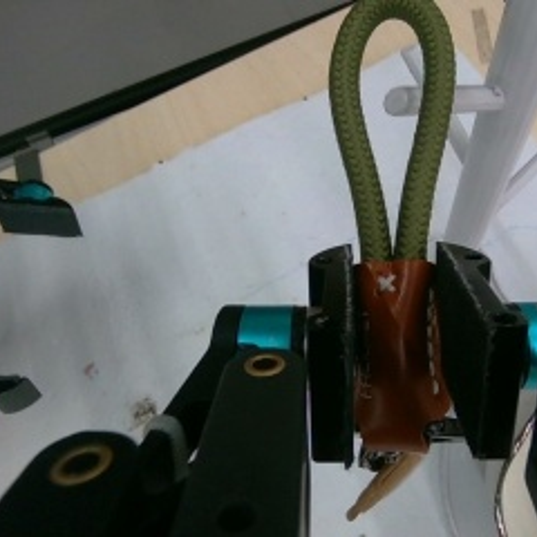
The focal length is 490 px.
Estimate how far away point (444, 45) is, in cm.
9.6
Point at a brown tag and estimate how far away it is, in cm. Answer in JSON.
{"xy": [401, 397], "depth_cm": 9.5}
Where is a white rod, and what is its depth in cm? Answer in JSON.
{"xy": [533, 30], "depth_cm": 13.6}
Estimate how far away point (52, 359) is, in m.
0.336
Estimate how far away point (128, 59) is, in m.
1.251
